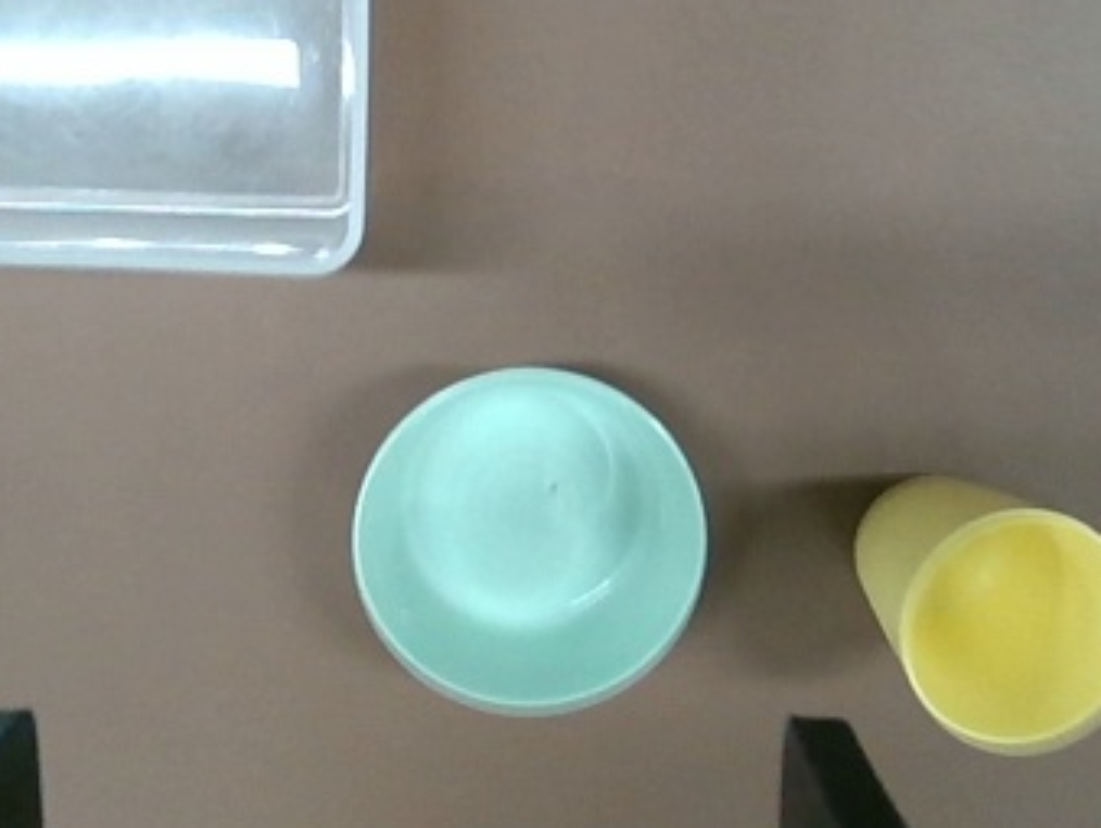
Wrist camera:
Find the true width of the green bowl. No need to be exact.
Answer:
12 centimeters.
